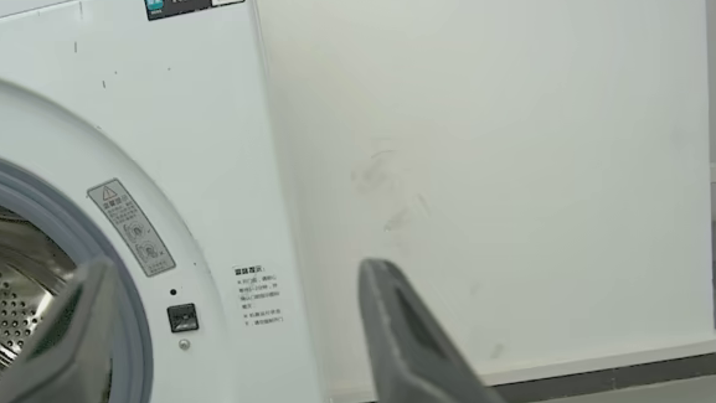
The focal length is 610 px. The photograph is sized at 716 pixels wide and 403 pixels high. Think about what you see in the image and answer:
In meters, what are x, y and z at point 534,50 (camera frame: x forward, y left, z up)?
(1.049, -0.265, 0.236)

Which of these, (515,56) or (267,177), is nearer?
(267,177)

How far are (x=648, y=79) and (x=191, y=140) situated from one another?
882 mm

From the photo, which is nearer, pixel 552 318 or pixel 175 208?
pixel 175 208

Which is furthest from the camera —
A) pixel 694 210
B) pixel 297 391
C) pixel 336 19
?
pixel 694 210

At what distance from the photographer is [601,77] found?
1.072 m

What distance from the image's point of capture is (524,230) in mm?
1105

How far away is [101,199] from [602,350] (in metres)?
0.987

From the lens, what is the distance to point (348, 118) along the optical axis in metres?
1.031

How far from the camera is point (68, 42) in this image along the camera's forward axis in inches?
15.71

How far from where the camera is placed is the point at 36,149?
42.5 centimetres

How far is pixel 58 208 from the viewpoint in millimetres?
437

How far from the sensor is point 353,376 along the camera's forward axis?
1088 millimetres

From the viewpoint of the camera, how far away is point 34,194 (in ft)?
1.415

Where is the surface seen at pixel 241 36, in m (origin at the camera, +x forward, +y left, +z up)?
(0.411, 0.079, 0.112)

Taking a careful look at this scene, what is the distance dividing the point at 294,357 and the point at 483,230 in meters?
0.686

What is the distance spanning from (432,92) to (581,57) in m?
0.234
